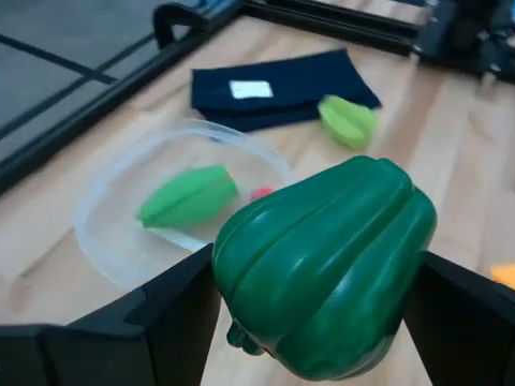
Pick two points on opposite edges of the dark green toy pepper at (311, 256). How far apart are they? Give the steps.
Physical size ~ 4.6 cm
Opposite edges: (225, 224), (408, 292)
Size in pixels = sqrt((408 - 225)**2 + (292 - 224)**2) = 195 px
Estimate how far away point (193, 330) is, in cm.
7.9
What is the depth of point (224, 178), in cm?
31.1
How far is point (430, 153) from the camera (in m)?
0.401
